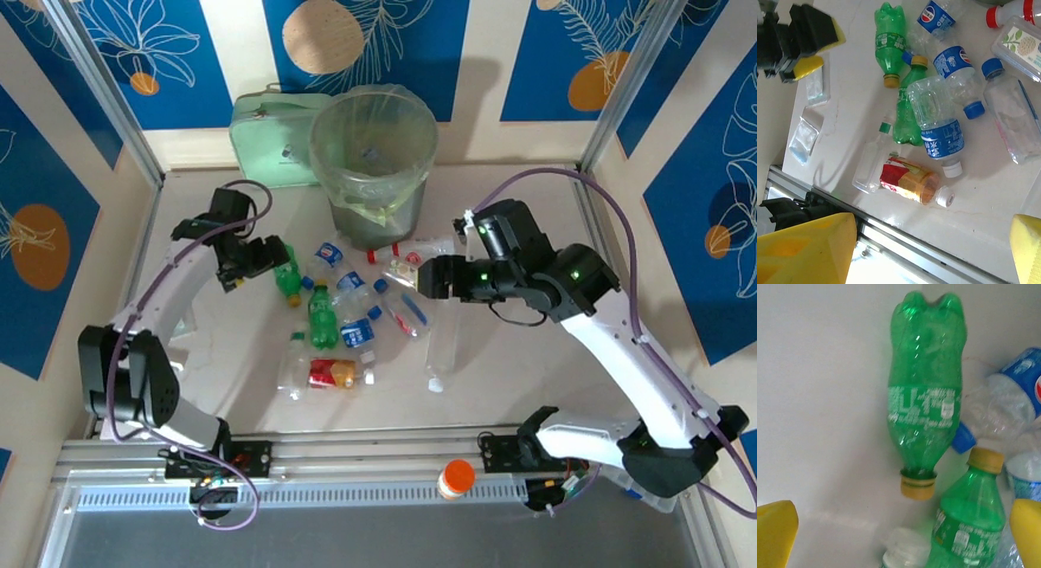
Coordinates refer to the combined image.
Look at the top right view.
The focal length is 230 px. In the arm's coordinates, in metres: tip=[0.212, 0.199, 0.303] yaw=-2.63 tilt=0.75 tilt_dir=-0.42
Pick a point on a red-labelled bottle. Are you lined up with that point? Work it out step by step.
Red-labelled bottle: at (909, 180)
Going straight down, the gripper lands at: (1027, 183)
Offset right in the image ~ -0.174 m
Offset up in the image ~ 0.003 m
Image right, in the arm's axes = (cos(yaw), sin(yaw)) = (cos(-2.63), sin(-2.63)) = (-0.872, -0.490)
Image up, in the arm's axes = (-sin(yaw), cos(yaw)) = (0.490, -0.872)
Move = offset right * image right + offset up * image up = -0.174 * (-0.872, -0.490) + 0.003 * (0.490, -0.872) = (0.153, 0.083) m
Goal = tip + move = (0.212, 0.199) + (0.153, 0.083) = (0.365, 0.282) m
Length of the move = sqrt(0.153**2 + 0.083**2) = 0.174 m
Lined up (within 0.02 m)? 0.174 >= 0.02, so no
